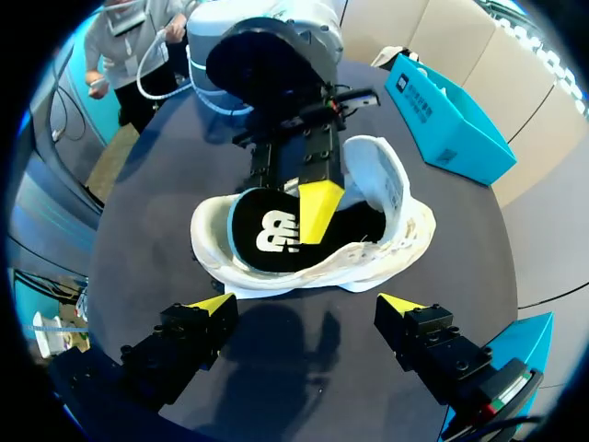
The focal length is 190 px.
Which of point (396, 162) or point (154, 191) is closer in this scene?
point (396, 162)

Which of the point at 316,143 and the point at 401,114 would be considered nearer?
the point at 316,143

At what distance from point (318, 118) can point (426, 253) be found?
25.8 centimetres

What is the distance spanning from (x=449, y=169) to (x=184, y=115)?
0.619 m

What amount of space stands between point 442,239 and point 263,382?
346 mm

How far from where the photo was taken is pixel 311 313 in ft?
0.693

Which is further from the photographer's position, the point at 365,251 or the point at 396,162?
the point at 365,251

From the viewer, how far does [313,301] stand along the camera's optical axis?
0.217 meters

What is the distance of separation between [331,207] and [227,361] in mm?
209

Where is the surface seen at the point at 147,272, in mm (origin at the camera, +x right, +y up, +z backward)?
(-220, -63, -194)

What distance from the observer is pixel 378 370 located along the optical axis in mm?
189

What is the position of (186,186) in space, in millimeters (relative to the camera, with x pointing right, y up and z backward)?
(-185, 61, -250)

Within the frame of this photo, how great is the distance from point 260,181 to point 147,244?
21.2 cm

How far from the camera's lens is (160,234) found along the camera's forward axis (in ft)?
0.711

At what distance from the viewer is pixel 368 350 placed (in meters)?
0.200

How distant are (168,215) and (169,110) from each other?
0.313 meters

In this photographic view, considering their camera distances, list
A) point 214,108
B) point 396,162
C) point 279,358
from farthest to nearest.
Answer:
point 214,108 → point 279,358 → point 396,162

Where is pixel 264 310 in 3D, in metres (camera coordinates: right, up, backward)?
(-0.050, -0.097, -0.205)

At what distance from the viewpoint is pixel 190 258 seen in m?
0.213

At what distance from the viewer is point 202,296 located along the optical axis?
0.652ft

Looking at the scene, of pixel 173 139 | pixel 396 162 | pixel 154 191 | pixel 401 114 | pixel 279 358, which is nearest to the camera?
pixel 396 162

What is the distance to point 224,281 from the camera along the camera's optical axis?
0.141 meters

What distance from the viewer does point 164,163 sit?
260 mm
